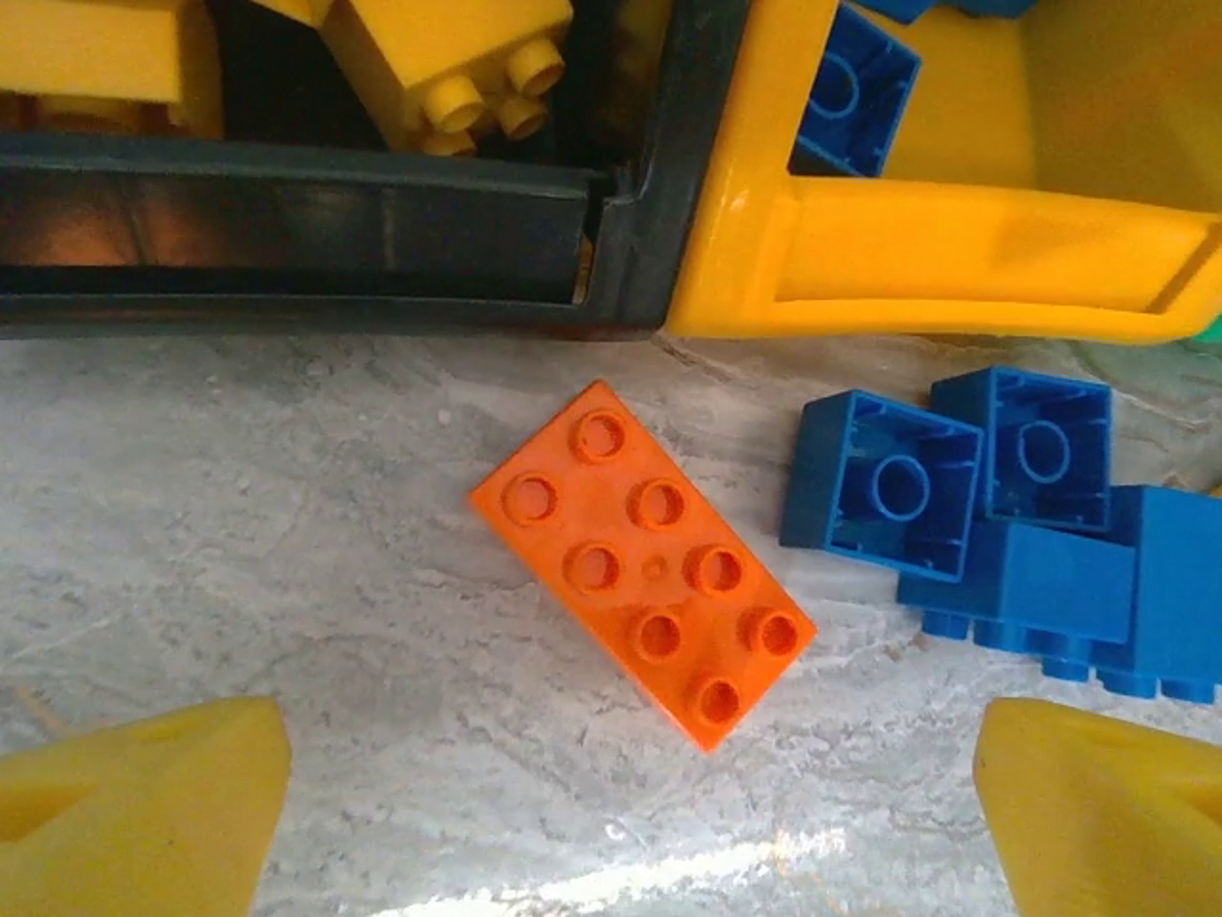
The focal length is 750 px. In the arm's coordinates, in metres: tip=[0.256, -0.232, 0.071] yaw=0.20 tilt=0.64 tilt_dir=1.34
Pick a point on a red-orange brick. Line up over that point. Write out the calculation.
Red-orange brick: pixel (642, 566)
Where the gripper would land: (545, 673)
Gap right in the image ≈ 0.012 m
Gap up in the image ≈ 0.021 m
Image right, in the arm's axes = (cos(yaw), sin(yaw)) = (cos(0.20), sin(0.20)) = (0.980, 0.199)
Image up, in the arm's axes = (-sin(yaw), cos(yaw)) = (-0.199, 0.980)
Move = gap right × image right + gap up × image up = 0.012 × (0.980, 0.199) + 0.021 × (-0.199, 0.980) = (0.008, 0.023) m
New position = tip + move = (0.256, -0.232) + (0.008, 0.023) = (0.264, -0.209) m
Distance to move = √(0.008² + 0.023²) = 0.024 m
Lined up before moving (within 0.02 m)? 0.024 ≥ 0.02, so no
